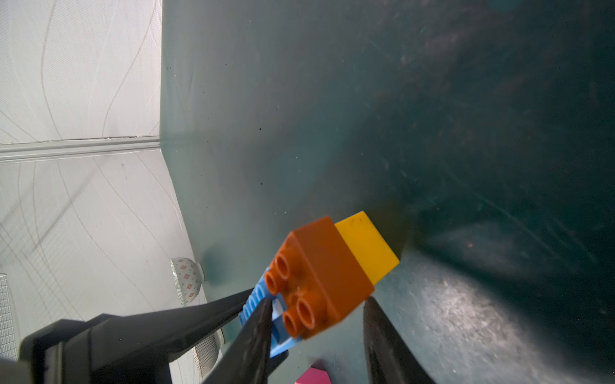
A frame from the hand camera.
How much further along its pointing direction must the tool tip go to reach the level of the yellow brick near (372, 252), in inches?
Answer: 0.7 in
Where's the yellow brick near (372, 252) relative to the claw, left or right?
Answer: right
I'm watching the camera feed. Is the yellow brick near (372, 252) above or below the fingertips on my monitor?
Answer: above
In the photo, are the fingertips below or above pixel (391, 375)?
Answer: above
